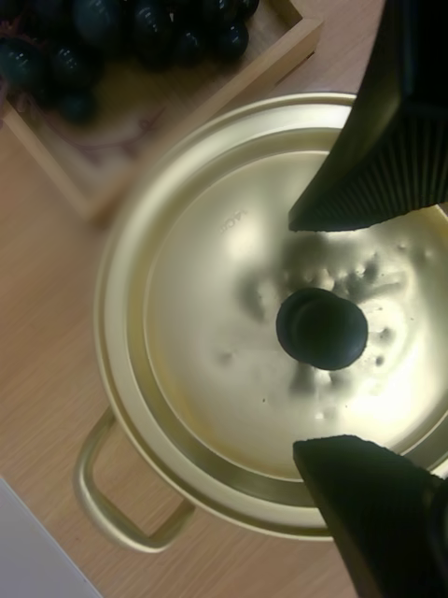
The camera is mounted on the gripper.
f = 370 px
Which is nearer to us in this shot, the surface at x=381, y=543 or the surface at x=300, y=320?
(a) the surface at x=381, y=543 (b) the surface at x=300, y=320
(a) the surface at x=381, y=543

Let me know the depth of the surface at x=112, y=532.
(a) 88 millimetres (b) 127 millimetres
(b) 127 millimetres

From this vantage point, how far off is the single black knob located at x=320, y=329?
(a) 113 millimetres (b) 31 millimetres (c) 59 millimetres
(a) 113 millimetres

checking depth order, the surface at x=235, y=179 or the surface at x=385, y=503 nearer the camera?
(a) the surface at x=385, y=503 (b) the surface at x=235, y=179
(a) the surface at x=385, y=503

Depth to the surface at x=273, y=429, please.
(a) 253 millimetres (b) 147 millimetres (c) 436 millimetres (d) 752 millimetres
(b) 147 millimetres

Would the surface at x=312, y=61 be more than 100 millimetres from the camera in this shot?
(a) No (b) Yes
(b) Yes

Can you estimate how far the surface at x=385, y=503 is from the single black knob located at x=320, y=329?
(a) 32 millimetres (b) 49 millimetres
(b) 49 millimetres

